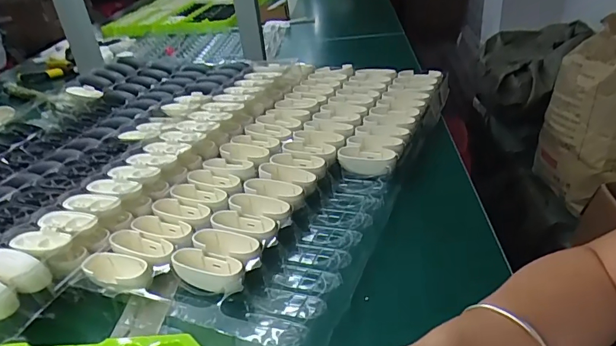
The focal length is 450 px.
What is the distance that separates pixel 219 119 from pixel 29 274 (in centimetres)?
30.6

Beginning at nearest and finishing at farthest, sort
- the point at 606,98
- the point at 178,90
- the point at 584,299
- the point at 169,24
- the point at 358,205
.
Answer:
the point at 584,299, the point at 358,205, the point at 178,90, the point at 606,98, the point at 169,24

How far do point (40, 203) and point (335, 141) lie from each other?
0.337 metres

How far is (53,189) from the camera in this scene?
0.511 metres

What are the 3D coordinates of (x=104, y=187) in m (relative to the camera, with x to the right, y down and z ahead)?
(-0.221, 0.016, 0.496)

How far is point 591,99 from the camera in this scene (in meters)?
1.217

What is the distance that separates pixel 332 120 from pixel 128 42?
0.780 meters

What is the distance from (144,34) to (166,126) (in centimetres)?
81.7

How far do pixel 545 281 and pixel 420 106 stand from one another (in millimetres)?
364

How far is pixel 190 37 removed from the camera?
4.041 ft

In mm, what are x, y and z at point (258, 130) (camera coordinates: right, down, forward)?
(-68, -59, 627)

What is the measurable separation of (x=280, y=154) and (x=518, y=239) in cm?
99.2

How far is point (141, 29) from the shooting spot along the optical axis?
132.5cm

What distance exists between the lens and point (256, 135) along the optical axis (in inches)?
23.91

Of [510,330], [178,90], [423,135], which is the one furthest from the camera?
[178,90]

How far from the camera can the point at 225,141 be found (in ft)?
1.987

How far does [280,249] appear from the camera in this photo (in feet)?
1.380

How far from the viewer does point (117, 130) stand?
64.5 cm

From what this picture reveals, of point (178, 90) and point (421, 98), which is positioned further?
point (178, 90)

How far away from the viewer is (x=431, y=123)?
25.28 inches

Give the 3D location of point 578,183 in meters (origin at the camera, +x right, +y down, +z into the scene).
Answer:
(0.767, 0.031, 1.255)

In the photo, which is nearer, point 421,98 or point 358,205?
point 358,205
